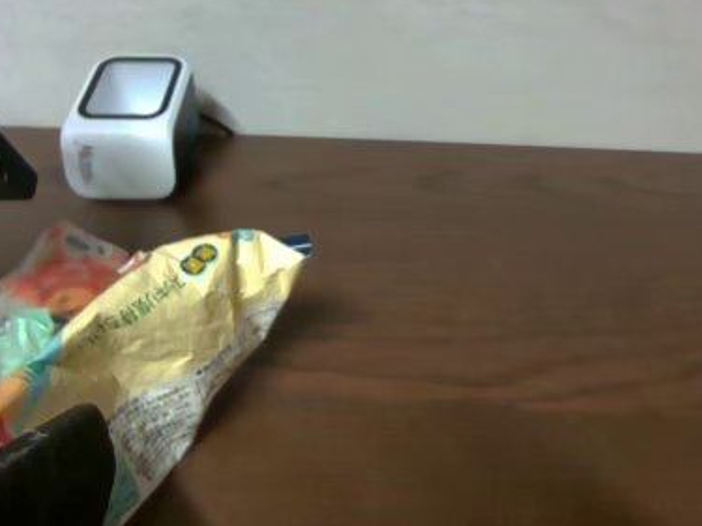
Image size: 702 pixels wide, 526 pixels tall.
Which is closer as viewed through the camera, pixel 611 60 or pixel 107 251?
pixel 107 251

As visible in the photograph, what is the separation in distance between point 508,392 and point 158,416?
0.174 m

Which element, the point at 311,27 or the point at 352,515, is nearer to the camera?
the point at 352,515

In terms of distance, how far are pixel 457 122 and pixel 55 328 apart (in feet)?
1.328

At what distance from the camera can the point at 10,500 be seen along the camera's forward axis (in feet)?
0.249

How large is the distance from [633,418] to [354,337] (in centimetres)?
15.9

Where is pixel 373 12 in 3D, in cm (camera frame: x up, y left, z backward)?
(22.8, -2.1, -54.2)

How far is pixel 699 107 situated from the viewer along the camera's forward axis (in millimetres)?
546

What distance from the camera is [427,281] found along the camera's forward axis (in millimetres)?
406

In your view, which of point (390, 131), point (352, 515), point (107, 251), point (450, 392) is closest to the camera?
point (352, 515)

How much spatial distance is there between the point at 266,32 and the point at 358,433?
405 millimetres

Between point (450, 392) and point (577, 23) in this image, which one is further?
point (577, 23)

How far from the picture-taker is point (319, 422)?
0.313 metres

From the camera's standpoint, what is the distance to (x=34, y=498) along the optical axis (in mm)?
79

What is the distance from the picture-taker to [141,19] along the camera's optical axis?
575 mm

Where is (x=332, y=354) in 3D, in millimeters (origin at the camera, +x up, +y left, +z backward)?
(-52, 10, -353)

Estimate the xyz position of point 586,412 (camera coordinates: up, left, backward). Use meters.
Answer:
(-0.078, -0.122, -0.308)

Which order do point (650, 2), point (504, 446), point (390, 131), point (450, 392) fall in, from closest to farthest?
point (504, 446), point (450, 392), point (650, 2), point (390, 131)

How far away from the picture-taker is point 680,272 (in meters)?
0.405

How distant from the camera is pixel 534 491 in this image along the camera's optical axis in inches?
10.72

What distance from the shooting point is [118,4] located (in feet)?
1.865

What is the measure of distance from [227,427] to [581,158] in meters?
0.416

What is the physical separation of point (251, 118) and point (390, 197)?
195 mm
